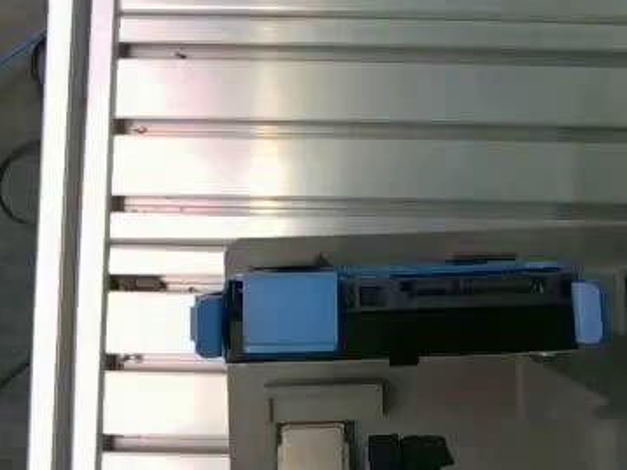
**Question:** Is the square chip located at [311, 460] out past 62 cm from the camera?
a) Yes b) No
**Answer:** b)

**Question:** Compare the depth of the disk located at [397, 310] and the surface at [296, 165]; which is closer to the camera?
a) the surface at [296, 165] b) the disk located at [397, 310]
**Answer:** b)

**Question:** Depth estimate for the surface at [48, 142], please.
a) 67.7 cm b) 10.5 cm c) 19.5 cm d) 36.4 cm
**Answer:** d)

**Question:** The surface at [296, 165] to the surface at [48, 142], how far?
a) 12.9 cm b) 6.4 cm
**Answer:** a)

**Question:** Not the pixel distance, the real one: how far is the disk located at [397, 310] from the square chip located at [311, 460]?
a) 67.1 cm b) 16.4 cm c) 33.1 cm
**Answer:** b)

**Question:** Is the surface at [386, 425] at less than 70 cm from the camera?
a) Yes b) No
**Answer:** a)

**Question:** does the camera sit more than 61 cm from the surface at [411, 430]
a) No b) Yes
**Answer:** a)

